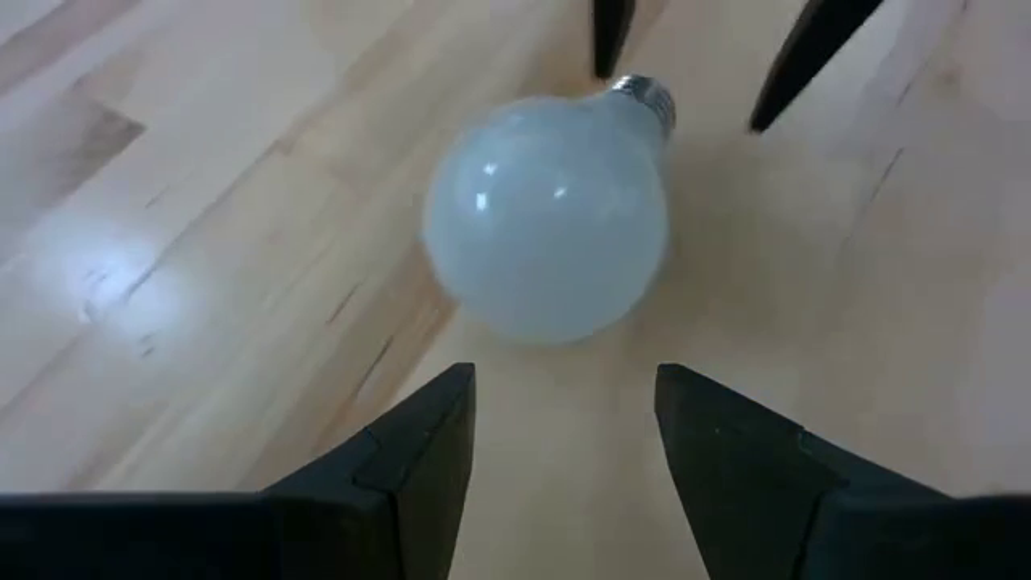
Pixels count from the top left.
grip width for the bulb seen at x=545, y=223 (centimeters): 5.4
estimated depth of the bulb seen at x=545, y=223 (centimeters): 10.6
